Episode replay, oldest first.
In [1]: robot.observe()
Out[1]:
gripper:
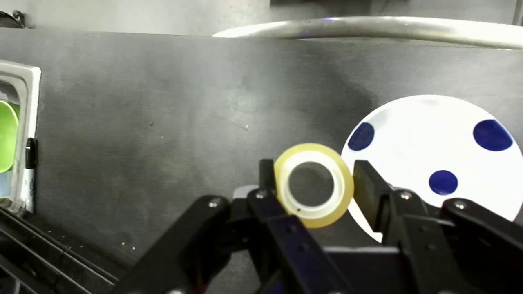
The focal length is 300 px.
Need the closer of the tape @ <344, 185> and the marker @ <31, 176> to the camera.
Of the tape @ <344, 185> and the marker @ <31, 176>, the lower depth value goes to the tape.
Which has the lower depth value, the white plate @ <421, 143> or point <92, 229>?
When the white plate @ <421, 143> and point <92, 229> are compared by distance to the camera, the closer is the white plate @ <421, 143>.
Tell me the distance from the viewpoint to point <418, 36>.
The distance from the camera to point <418, 36> is 35.8 cm.
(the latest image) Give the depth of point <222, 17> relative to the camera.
The camera depth at point <222, 17> is 135.8 cm.
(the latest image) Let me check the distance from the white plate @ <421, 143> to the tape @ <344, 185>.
Straight-line distance, the white plate @ <421, 143> to the tape @ <344, 185>: 15.1 cm.
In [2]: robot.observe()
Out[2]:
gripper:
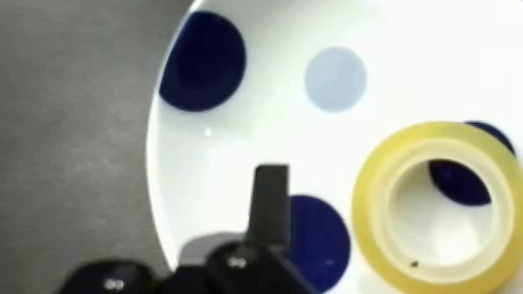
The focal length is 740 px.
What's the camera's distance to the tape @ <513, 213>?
In camera coordinates, the tape @ <513, 213> has a depth of 18.6 cm.
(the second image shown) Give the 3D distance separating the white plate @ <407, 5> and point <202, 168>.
The direct distance between the white plate @ <407, 5> and point <202, 168> works out to 7.4 cm.
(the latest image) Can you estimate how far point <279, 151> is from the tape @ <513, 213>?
A string stretched from the tape @ <513, 213> to point <279, 151> would measure 6.8 cm.
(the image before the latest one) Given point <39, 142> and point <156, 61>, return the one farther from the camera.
Between point <39, 142> and point <156, 61>, the more distant from the lens is point <39, 142>.
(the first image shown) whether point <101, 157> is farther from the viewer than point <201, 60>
yes
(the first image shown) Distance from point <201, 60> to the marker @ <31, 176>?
Between the marker @ <31, 176> and point <201, 60>, the distance is 34.3 cm.
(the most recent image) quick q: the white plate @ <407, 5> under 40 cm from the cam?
yes
